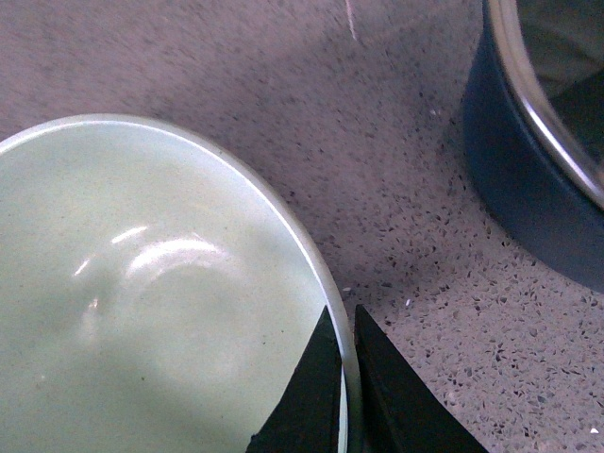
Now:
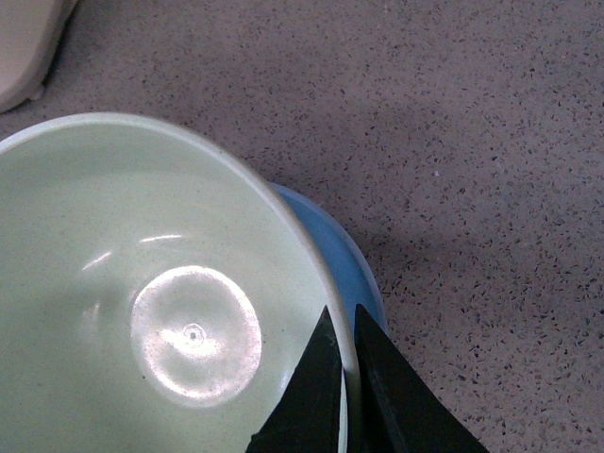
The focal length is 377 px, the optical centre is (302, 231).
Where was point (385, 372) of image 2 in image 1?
on the gripper
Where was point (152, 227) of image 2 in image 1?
moved
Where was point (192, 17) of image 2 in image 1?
out of view
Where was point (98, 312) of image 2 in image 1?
moved
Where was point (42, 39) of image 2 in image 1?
out of view
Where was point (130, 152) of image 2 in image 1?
moved
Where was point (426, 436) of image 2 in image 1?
on the gripper
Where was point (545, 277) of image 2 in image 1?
hidden
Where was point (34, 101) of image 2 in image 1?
out of view
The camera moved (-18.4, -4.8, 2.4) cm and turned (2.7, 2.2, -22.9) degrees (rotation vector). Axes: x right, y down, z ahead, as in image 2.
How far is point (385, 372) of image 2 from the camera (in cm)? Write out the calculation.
Same point in image 1: it moves with the camera, so can't triangulate
Depth by eye: about 7.5 cm
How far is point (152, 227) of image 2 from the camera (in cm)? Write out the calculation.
Same point in image 1: it moved, so can't triangulate
Depth by eye: about 13.5 cm
